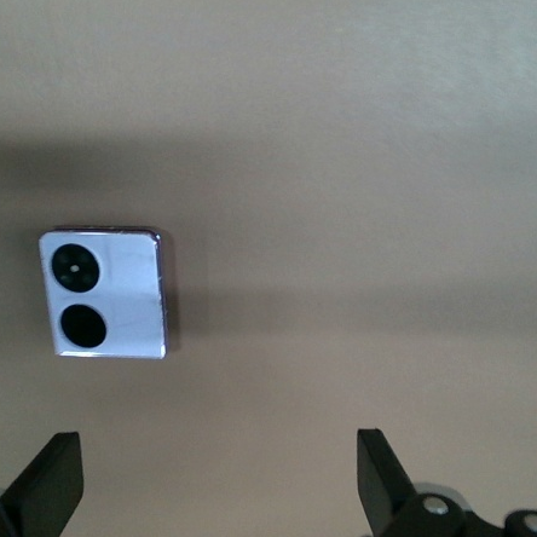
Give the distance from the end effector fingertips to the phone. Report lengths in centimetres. 15.5
